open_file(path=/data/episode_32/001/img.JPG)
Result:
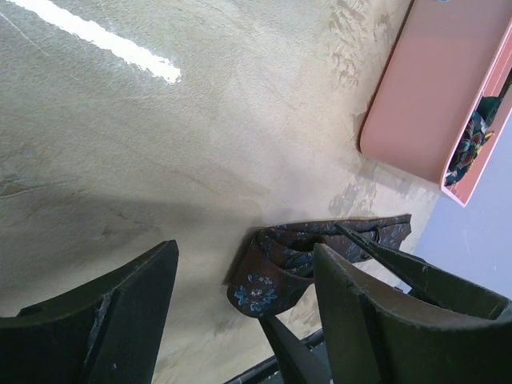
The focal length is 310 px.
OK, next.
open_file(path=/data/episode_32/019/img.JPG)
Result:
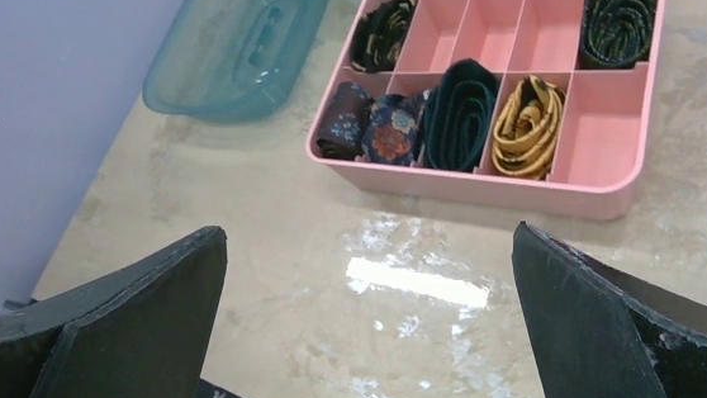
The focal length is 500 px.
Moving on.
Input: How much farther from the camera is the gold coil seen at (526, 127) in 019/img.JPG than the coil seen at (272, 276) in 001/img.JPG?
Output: 9 inches
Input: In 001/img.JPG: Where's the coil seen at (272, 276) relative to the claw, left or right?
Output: right
